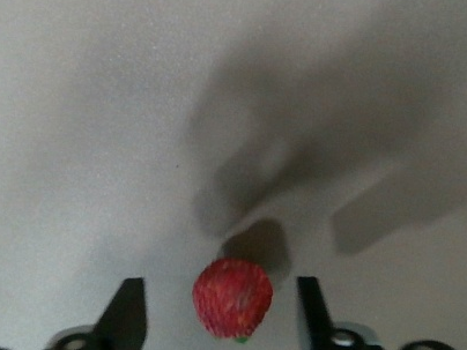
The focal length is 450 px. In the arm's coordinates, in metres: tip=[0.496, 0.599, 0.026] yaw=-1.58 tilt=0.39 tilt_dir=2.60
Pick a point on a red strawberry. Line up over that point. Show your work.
Red strawberry: at (232, 291)
Going straight down, the gripper lands at: (220, 297)
Error right in the picture ≈ 0.006 m
Error up in the picture ≈ 0.009 m
Picture right, in the arm's axes = (cos(yaw), sin(yaw)) = (cos(-1.58), sin(-1.58)) = (-0.009, -1.000)
Picture up, in the arm's axes = (-sin(yaw), cos(yaw)) = (1.000, -0.009)
Move = error right · picture right + error up · picture up = 0.006 · (-0.009, -1.000) + 0.009 · (1.000, -0.009) = (0.009, -0.006) m
Goal = tip + move = (0.496, 0.599) + (0.009, -0.006) = (0.505, 0.593) m
Distance to move = √(0.009² + (-0.006)²) = 0.011 m
Lined up before the move (within 0.02 m)? 0.011 < 0.02, so yes
